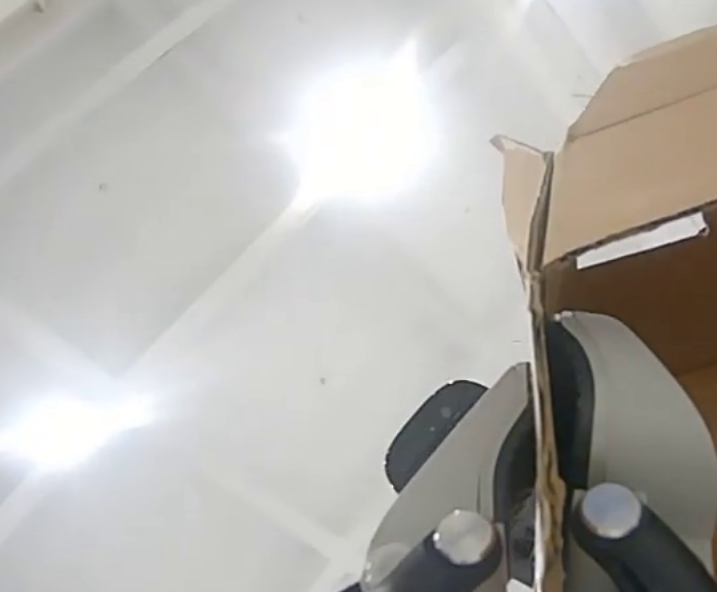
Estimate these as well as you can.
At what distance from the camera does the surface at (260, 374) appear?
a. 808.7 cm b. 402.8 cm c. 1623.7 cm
b.
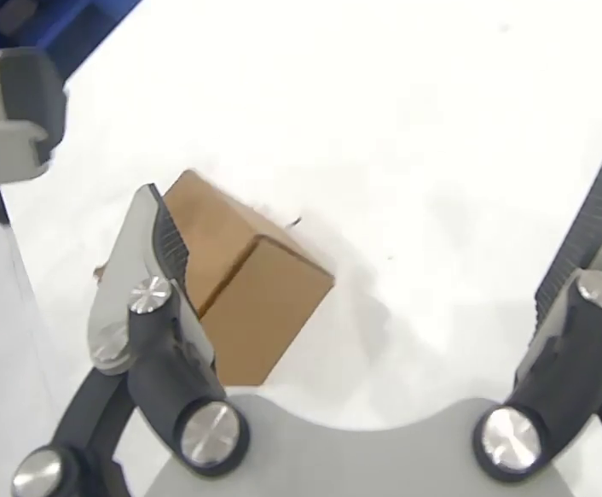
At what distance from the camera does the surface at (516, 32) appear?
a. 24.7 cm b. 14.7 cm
a.
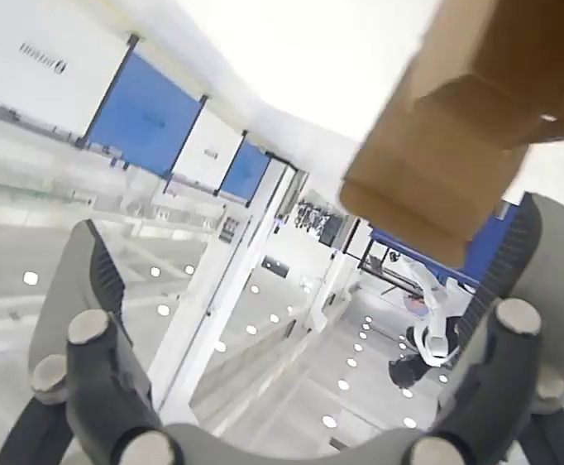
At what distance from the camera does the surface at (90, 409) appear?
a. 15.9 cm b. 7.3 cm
b.
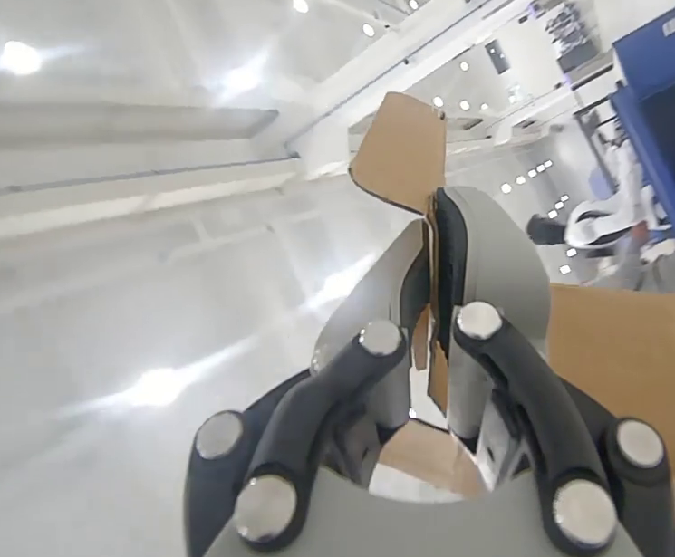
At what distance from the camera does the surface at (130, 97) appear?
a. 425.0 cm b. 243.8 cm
a.
